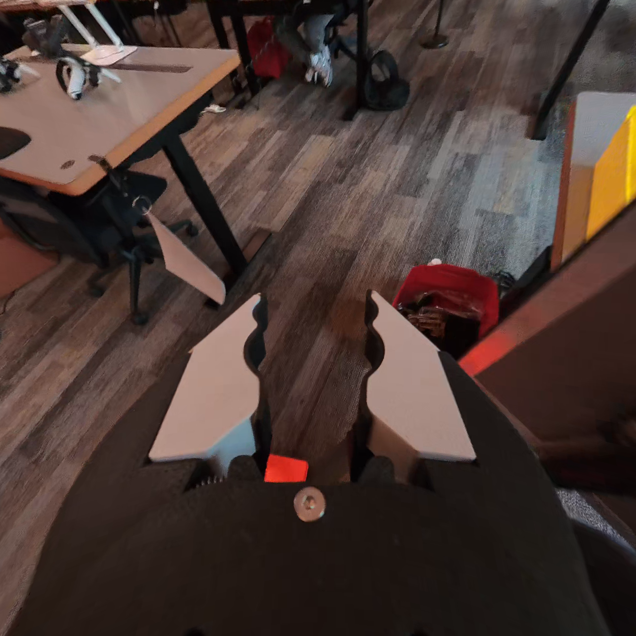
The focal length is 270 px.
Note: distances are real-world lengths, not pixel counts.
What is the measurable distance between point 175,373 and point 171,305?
1532 millimetres

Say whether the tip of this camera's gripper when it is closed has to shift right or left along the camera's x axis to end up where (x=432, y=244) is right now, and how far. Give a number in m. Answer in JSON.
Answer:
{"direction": "right", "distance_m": 0.606}

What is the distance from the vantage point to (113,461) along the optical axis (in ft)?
0.20

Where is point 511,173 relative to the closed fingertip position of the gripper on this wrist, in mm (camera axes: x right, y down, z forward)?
(1157, -847, 1441)

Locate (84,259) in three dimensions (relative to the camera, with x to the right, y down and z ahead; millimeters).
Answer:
(-943, -235, 1079)

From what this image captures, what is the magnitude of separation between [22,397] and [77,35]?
318.3 centimetres

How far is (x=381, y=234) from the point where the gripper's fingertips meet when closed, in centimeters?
145.7

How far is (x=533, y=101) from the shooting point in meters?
1.91

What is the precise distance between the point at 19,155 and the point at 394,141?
196.4 cm

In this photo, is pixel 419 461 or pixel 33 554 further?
pixel 33 554

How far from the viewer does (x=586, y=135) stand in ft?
1.99

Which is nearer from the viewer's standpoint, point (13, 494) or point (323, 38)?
point (13, 494)

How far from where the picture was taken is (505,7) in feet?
9.03

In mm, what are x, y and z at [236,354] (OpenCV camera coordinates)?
(-28, 13, 91)

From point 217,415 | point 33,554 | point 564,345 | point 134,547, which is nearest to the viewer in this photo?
point 134,547

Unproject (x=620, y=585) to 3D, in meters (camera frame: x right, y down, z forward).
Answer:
(0.299, 0.264, 0.263)

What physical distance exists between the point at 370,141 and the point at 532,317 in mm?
2156

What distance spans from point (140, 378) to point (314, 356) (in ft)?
2.68

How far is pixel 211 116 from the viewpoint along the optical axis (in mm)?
2398

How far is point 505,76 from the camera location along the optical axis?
2118 mm

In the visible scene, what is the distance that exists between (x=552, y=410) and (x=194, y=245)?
5.822 ft

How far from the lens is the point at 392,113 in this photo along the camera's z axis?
2070 millimetres

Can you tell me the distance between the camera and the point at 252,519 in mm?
48

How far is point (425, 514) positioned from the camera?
4.9cm

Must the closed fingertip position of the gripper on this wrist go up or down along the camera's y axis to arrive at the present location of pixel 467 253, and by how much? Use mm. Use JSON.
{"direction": "up", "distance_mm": 311}

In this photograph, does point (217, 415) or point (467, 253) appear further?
point (467, 253)

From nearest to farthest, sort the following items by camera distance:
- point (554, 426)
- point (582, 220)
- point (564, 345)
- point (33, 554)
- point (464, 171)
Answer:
point (564, 345) < point (554, 426) < point (582, 220) < point (33, 554) < point (464, 171)
